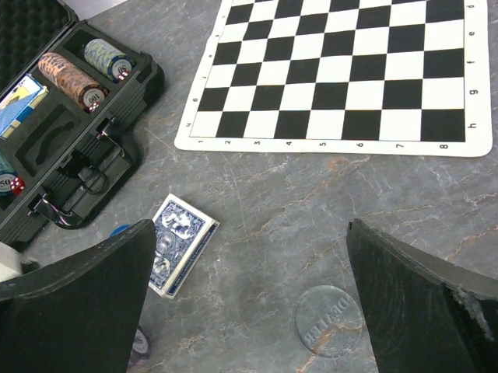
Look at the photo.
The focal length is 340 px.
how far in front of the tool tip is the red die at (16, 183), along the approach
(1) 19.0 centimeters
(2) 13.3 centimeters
1
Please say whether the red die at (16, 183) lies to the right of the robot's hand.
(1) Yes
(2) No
2
